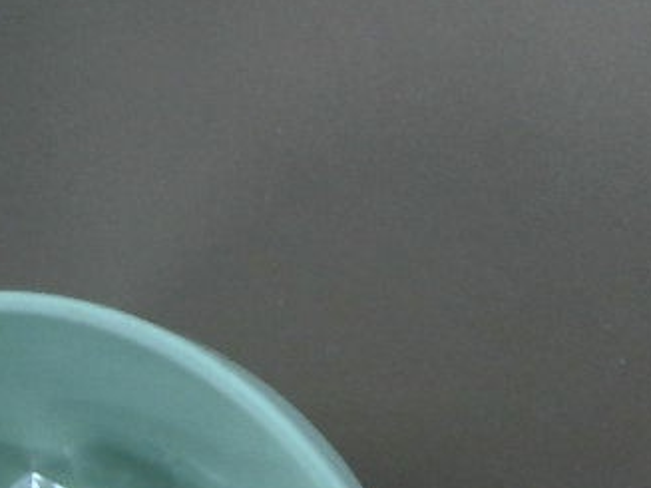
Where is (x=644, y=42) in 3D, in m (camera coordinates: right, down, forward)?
(0.069, -0.043, 0.195)

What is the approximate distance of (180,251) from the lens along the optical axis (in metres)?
0.21

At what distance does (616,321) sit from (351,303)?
2.23 inches

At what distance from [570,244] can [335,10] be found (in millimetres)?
74

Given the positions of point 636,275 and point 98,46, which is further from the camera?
point 98,46

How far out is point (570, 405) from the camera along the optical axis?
195 mm

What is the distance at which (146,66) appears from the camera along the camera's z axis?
21.5 cm

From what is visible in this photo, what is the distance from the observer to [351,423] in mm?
203

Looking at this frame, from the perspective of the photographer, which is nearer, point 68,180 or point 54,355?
point 54,355

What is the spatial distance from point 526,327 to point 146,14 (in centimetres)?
11.3

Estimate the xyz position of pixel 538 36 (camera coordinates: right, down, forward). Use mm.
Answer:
(47, -46, 199)

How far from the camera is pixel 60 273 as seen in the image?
0.711ft

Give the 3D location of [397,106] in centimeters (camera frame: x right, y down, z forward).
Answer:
(1.6, -3.1, 20.4)

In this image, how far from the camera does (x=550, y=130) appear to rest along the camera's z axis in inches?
7.81

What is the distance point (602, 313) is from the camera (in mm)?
195

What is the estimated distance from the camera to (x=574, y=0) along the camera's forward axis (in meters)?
0.20

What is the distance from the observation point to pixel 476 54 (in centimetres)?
20.2

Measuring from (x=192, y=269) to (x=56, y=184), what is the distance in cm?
3.9

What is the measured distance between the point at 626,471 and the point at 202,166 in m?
0.11

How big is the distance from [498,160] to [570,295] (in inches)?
1.29
